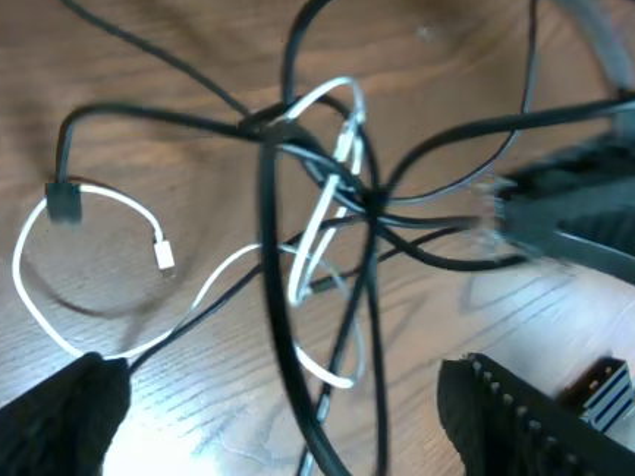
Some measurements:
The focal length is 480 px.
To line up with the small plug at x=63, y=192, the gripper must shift left.
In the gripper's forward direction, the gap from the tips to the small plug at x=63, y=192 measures 18.9 cm.
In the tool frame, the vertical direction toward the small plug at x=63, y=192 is down.
